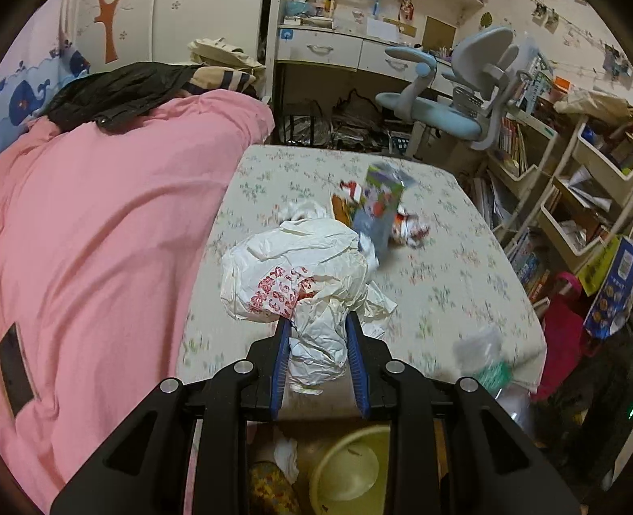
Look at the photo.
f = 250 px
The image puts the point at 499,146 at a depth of 80.1 centimetres.
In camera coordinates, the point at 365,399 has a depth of 6.7 centimetres.
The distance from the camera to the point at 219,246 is 30.3 centimetres.
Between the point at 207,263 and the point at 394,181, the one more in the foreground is the point at 394,181.
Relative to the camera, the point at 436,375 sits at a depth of 22.1 centimetres.
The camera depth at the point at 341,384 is 21.0 centimetres.
